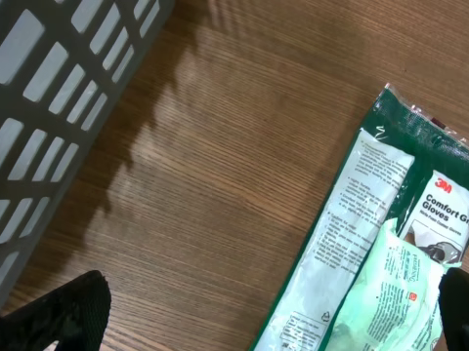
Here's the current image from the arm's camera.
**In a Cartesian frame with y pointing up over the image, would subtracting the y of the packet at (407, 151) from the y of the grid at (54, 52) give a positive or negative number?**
Positive.

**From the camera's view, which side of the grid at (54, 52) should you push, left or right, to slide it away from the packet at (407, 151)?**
Right.

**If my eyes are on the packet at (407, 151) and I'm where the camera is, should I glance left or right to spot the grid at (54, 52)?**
Left.

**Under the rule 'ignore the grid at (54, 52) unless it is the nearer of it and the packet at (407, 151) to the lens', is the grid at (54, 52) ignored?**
No.

